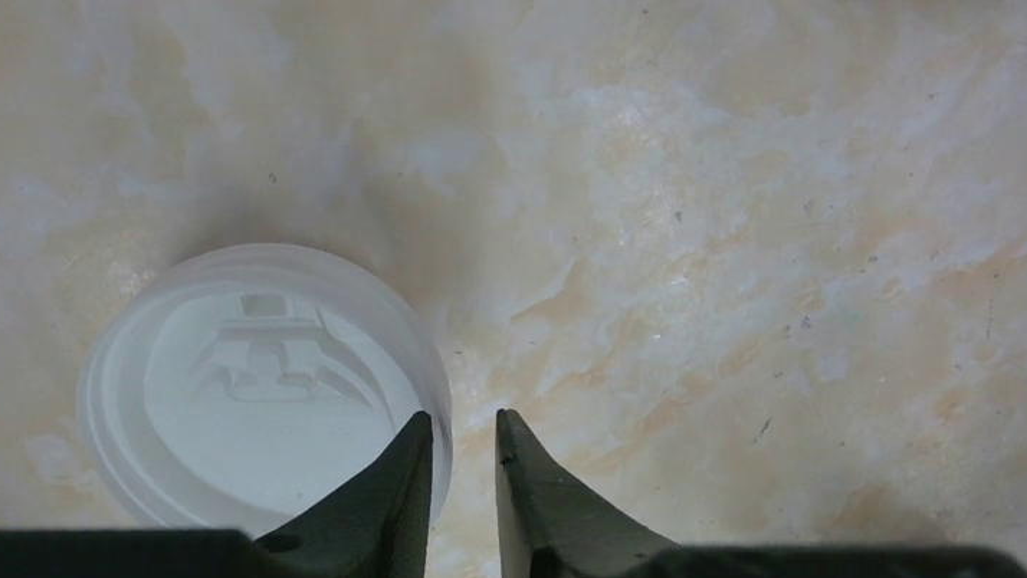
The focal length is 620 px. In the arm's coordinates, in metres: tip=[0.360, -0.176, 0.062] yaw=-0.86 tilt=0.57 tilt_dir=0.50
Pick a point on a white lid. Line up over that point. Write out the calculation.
White lid: at (263, 370)
Spot straight below the gripper: (447, 375)
Gap right in the image ≈ -0.048 m
Gap up in the image ≈ 0.011 m
Image right, in the arm's axes = (cos(yaw), sin(yaw)) = (cos(-0.86), sin(-0.86)) = (0.652, -0.758)
Image up, in the arm's axes = (-sin(yaw), cos(yaw)) = (0.758, 0.652)
Move = gap right × image right + gap up × image up = -0.048 × (0.652, -0.758) + 0.011 × (0.758, 0.652) = (-0.023, 0.044) m
Target = tip + move = (0.360, -0.176) + (-0.023, 0.044) = (0.337, -0.132) m
Distance to move = √((-0.023)² + 0.044²) = 0.050 m
Lined up before the move (within 0.02 m)? 0.050 ≥ 0.02, so no
